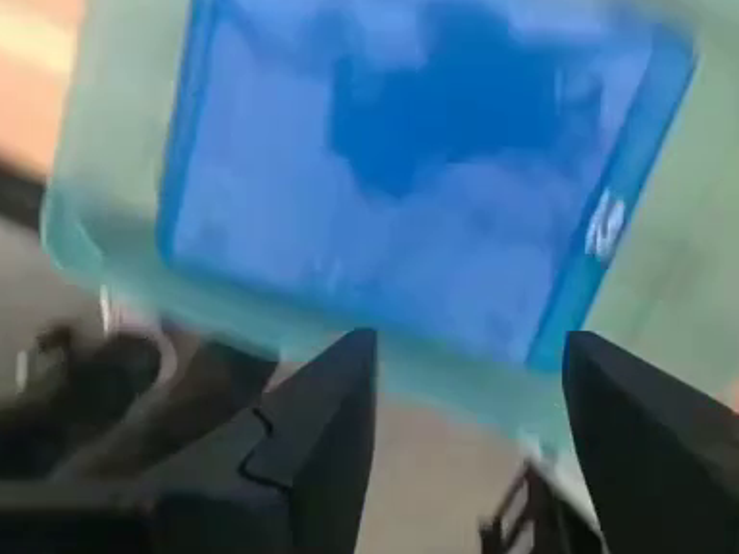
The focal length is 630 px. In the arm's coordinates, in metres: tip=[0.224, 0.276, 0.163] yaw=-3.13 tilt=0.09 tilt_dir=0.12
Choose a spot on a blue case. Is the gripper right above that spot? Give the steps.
Blue case: pixel (422, 118)
Spot straight below the gripper: (474, 157)
Offset right in the picture ≈ -0.021 m
Offset up in the picture ≈ 0.014 m
Picture right, in the arm's axes = (cos(yaw), sin(yaw)) = (cos(-3.13), sin(-3.13)) = (-1.000, -0.012)
Picture up, in the arm's axes = (-sin(yaw), cos(yaw)) = (0.012, -1.000)
Move = offset right × picture right + offset up × picture up = -0.021 × (-1.000, -0.012) + 0.014 × (0.012, -1.000) = (0.021, -0.014) m
Goal = tip + move = (0.224, 0.276) + (0.021, -0.014) = (0.245, 0.262) m
Length of the move = √(0.021² + (-0.014)²) = 0.025 m
Lined up (within 0.02 m)? 0.025 ≥ 0.02, so no
